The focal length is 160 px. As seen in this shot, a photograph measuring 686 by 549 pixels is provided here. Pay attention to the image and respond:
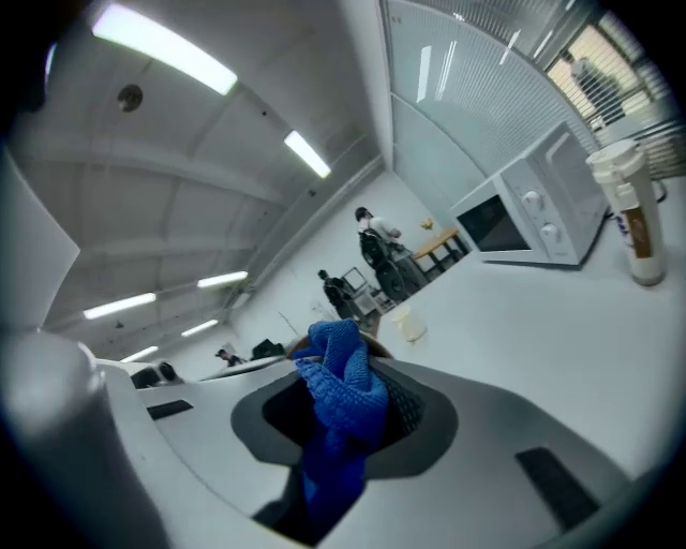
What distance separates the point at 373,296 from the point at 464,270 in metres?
2.739

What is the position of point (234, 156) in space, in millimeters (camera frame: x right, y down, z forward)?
(-1806, -1923, 1934)

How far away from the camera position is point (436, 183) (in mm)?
2121

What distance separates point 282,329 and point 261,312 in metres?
0.950

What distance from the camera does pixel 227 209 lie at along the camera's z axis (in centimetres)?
267.7

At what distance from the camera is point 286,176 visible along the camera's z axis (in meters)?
3.062

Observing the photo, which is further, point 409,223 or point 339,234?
point 339,234

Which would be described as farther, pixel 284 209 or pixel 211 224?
pixel 284 209

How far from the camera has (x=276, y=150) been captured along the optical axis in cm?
237.8

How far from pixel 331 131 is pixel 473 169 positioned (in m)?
2.686

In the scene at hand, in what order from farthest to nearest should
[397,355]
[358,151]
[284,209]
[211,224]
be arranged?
[284,209]
[358,151]
[211,224]
[397,355]

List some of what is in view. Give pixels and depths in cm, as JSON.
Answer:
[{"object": "cloth", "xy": [341, 369], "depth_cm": 8.9}]

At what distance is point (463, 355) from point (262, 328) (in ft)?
19.136

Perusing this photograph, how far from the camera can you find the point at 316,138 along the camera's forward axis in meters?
2.526

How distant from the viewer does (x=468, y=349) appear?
291 millimetres

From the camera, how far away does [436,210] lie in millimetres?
2818

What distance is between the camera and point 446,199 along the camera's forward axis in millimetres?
2206

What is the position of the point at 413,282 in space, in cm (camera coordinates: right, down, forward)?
(70.5, 6.9, 166.3)
